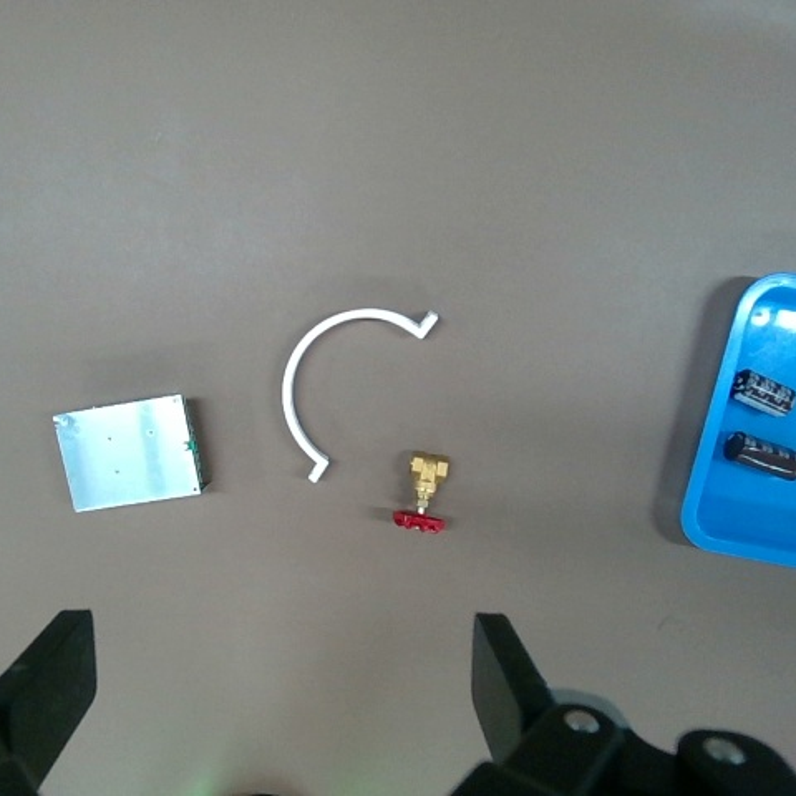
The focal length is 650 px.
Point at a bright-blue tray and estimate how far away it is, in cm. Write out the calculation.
Location: (742, 521)
Edges: (763, 277), (763, 561)
Size in the image = 561 - 277 = 284 px
Actual size ≈ 26.4 cm
Distance from the camera = focal length × actual size / size in the image = 650 × 26.4 / 284 = 60.4 cm
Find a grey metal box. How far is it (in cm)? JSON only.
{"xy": [133, 450], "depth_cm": 61.7}
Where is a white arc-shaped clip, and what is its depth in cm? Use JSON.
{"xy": [289, 380], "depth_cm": 62.2}
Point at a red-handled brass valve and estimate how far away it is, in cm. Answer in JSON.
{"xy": [422, 495], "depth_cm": 61.5}
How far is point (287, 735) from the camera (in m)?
0.690
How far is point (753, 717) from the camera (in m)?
0.656
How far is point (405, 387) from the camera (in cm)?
62.8
